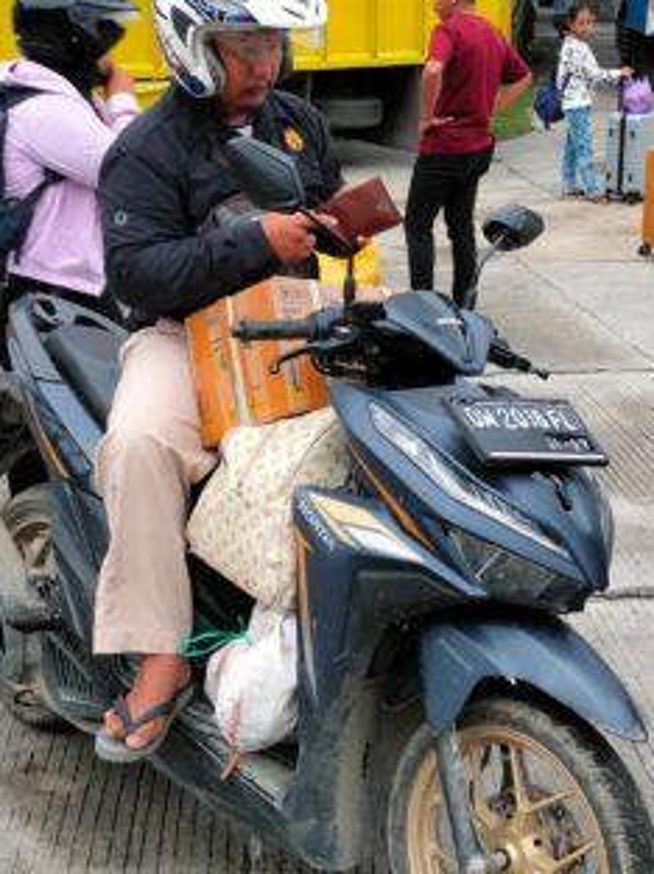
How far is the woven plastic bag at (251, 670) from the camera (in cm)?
254.7
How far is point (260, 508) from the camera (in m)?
2.56
